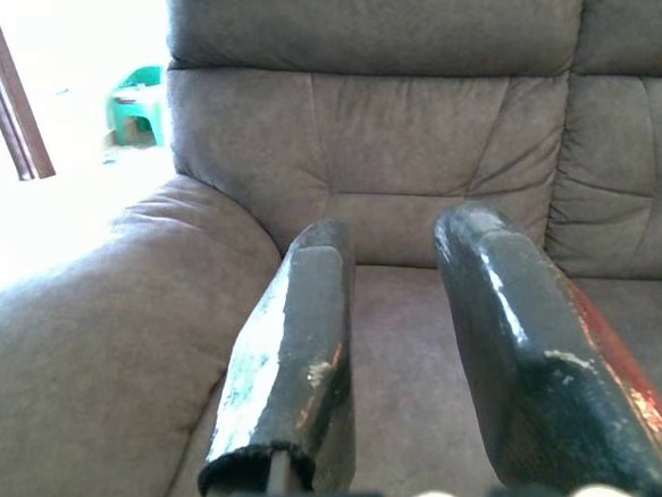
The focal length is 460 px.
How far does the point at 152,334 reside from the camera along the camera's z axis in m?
0.478

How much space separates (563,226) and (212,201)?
22.20 inches

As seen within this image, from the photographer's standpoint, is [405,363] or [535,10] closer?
[405,363]

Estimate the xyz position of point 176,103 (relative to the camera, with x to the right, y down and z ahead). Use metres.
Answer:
(-0.255, -0.240, 0.758)

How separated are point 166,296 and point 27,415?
184 millimetres

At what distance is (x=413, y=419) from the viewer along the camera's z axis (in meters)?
0.466

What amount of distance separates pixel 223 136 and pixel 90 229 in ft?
0.802

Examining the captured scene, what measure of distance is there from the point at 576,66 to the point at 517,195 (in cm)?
21.4

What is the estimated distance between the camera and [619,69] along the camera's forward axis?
0.673 meters

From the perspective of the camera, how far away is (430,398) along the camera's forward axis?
48.5 centimetres

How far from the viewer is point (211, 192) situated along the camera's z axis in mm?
751

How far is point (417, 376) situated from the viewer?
51.3 cm

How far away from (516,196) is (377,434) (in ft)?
1.476

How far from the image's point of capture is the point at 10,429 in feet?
1.173

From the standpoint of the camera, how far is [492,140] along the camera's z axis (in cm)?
70.5

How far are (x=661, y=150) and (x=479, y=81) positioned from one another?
290 mm

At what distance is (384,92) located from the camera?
2.326ft

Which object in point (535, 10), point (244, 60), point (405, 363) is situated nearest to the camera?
point (405, 363)

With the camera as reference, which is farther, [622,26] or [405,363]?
[622,26]

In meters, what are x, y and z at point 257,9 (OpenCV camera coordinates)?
(-0.111, -0.360, 0.685)

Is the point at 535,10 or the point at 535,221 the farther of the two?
the point at 535,221

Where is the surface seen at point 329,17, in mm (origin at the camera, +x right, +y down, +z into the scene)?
(-2, -342, 672)

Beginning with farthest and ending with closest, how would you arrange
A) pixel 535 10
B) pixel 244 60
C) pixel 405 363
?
pixel 244 60
pixel 535 10
pixel 405 363
